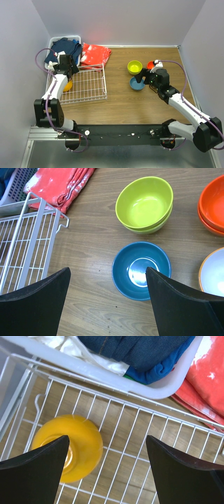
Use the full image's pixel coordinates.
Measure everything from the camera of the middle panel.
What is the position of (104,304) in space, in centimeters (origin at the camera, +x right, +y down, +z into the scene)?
(-2.0, 12.0, 32.0)

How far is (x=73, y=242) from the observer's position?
0.408m

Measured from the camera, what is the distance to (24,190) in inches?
18.61

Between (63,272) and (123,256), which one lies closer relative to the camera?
(63,272)

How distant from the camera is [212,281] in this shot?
24.2 cm

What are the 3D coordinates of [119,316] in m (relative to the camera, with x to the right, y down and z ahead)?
(0.015, 0.139, 0.300)

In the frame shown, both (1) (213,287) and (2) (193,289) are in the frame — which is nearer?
(2) (193,289)

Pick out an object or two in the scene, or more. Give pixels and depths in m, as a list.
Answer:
- pale bowl [213,273]: 0.244 m
- blue bowl [140,269]: 0.303 m

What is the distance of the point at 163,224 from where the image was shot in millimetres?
274

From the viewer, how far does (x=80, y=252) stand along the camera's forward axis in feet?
1.269

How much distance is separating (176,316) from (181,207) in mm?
300

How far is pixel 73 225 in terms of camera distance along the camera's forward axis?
16.77 inches

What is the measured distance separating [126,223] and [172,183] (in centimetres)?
17.4

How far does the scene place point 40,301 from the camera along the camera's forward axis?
3.52 inches

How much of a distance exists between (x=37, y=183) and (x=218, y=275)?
0.576 metres

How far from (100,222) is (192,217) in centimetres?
23.1

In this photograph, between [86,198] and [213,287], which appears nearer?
[213,287]

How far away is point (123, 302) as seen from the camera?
304 millimetres
